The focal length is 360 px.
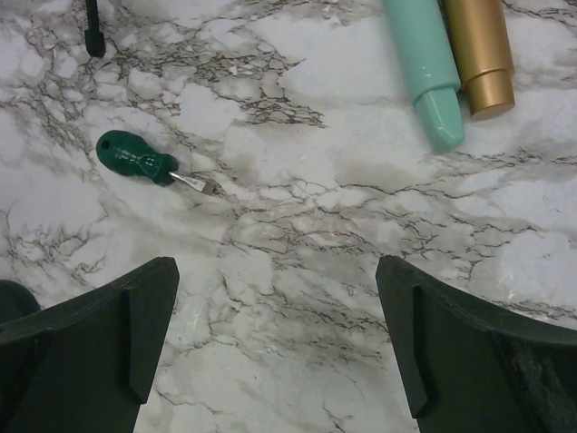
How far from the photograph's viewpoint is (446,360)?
8.5cm

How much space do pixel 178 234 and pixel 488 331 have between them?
0.243 meters

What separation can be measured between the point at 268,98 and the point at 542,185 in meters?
0.196

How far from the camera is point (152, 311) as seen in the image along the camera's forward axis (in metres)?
0.122

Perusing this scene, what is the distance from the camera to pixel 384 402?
0.222 m

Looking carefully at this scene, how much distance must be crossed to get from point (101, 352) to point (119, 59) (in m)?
0.309

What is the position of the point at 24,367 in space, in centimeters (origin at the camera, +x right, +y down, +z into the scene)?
(-4.8, 2.7, 6.4)

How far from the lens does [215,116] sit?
285 millimetres

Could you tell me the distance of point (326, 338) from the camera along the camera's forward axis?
0.237 m

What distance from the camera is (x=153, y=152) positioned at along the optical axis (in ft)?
0.879

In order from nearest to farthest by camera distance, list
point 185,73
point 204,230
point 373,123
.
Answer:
point 373,123
point 204,230
point 185,73

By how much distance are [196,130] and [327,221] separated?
130 mm

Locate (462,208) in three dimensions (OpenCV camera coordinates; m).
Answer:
(0.112, -0.005, 0.228)

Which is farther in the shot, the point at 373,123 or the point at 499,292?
the point at 373,123

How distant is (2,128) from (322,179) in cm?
32.0

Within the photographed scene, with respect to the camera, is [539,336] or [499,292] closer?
[539,336]

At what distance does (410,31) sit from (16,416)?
0.844 ft

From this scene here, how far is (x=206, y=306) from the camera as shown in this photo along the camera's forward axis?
263 mm

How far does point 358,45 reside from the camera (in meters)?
0.263

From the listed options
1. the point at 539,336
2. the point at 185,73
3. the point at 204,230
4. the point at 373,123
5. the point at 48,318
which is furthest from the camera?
the point at 185,73

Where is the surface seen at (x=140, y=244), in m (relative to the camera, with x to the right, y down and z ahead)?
(-0.119, 0.023, 0.285)

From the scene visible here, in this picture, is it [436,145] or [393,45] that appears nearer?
[436,145]

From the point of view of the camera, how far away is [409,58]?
227mm
